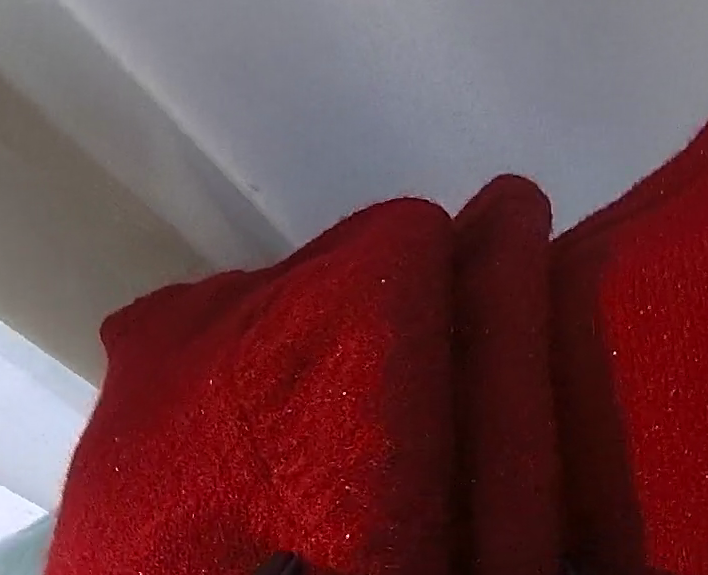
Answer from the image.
Tell me how far into the scene the spot at pixel x=614, y=160 sits, measured from the camera. Roughly is fine.
=> 10in
Tell me how far into the scene the spot at pixel x=569, y=10 sits, measured from the camera. Roughly is fine.
=> 9in
Tell me how far into the scene the spot at pixel x=407, y=114 sits, measured from the camera. Roughly is fine.
=> 11in
Tell me how far into the scene the spot at pixel x=32, y=24 sits, measured from the camera. Roughly is fine.
=> 10in
Tell me how far into the scene the spot at pixel x=312, y=195 sits, measured from the camera. Roughly is fine.
=> 12in
Tell me how far into the scene the spot at pixel x=581, y=7 sits, measured from the camera. Roughly is fine.
=> 9in
What distance separates the spot at pixel x=147, y=234 from the camera? Roughly is fine.
=> 13in
